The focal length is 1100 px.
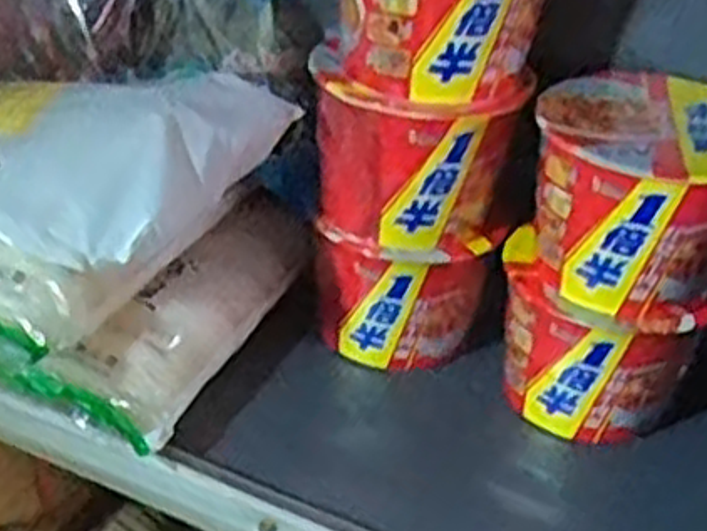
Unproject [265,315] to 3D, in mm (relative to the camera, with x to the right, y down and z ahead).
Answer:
(-64, 37, 795)

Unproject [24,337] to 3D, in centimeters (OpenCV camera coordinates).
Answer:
(-19.9, 4.3, 64.8)

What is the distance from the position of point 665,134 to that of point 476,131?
113mm

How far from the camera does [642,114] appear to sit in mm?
708

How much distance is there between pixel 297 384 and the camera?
2.523 feet

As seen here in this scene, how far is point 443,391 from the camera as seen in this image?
0.803m

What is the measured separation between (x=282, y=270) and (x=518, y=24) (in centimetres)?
25.1

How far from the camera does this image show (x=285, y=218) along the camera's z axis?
0.822 m

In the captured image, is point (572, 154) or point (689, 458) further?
point (689, 458)

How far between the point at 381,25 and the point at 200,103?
0.410 ft

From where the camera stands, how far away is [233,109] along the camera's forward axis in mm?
716

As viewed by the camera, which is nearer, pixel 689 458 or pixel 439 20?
pixel 439 20

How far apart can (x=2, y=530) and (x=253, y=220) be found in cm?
36.1

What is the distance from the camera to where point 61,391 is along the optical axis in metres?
0.692

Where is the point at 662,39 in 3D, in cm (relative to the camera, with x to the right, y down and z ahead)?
(22.1, -16.1, 82.8)

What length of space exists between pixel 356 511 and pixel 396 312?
161 millimetres

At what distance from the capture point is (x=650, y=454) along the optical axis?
2.433ft

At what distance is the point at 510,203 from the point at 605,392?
0.146 meters

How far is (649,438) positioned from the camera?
745 millimetres

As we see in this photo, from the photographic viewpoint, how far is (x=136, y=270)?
67.2 centimetres
